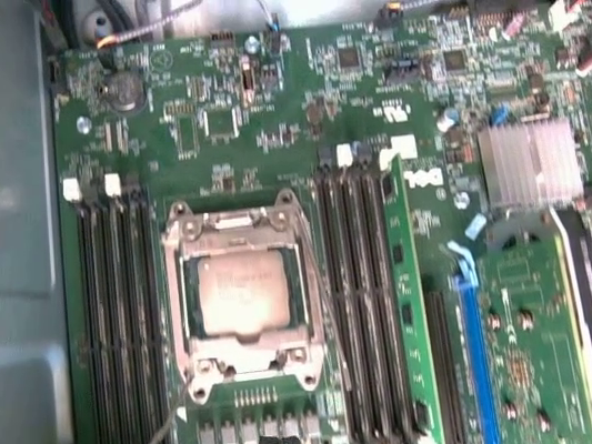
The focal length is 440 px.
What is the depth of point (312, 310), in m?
0.224
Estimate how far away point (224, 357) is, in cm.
21.3
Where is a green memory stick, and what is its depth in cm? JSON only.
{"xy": [401, 310], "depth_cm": 21.6}
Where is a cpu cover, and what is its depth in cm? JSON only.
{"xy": [232, 226], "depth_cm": 22.2}
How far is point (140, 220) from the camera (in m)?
0.224
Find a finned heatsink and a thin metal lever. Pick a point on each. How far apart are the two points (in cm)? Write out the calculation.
Finned heatsink: pixel (531, 164), depth ≈ 22.2 cm
Thin metal lever: pixel (163, 431), depth ≈ 21.5 cm
Difference across the image ≈ 22.8 cm
Depth difference = 22.2 - 21.5 = 0.7 cm
Straight-line distance = √(difference across the image² + depth difference²) = √(22.8² + 0.7²) = 22.8 cm
